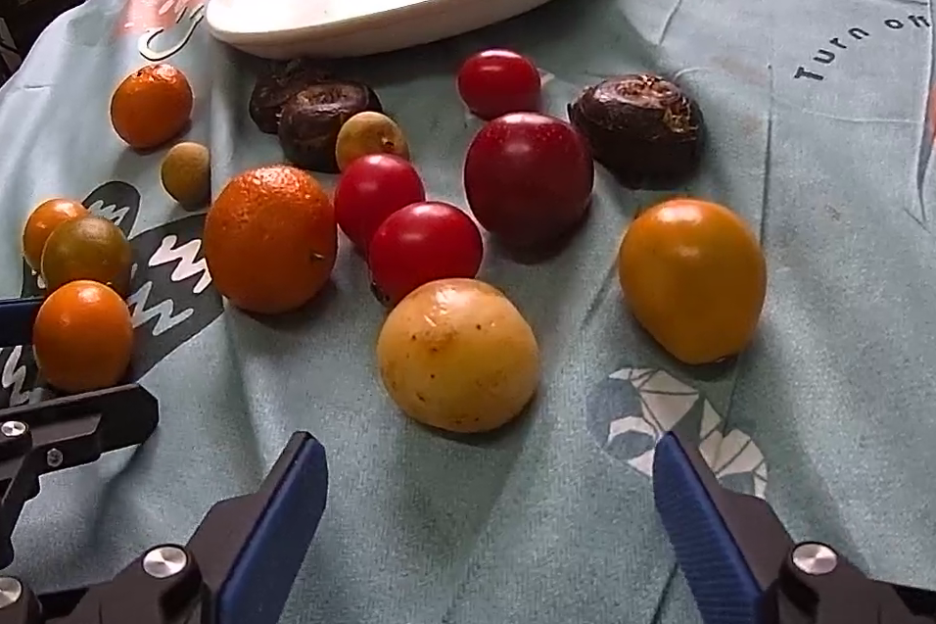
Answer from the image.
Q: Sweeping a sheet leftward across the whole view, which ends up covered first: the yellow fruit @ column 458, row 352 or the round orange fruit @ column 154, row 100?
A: the yellow fruit
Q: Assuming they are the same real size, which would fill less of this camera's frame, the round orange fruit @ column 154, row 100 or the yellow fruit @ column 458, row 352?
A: the round orange fruit
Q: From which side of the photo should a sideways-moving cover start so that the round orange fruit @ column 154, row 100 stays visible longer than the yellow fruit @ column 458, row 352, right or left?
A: right
